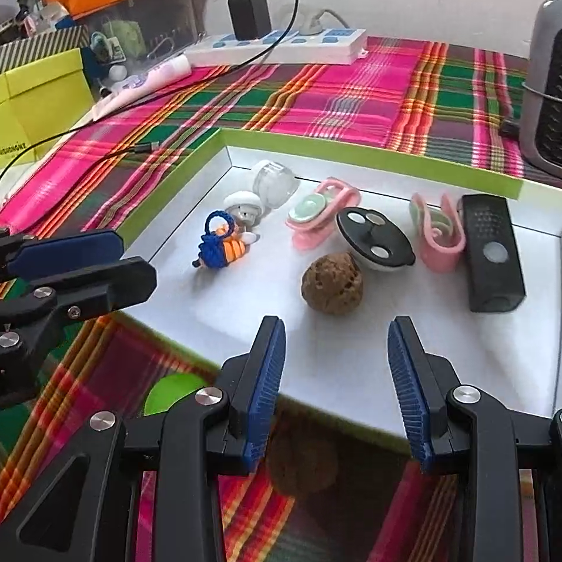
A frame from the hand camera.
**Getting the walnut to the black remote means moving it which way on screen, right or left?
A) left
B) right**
B

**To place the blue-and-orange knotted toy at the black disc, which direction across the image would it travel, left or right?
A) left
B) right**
B

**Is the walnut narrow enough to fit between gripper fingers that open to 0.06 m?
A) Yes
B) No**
A

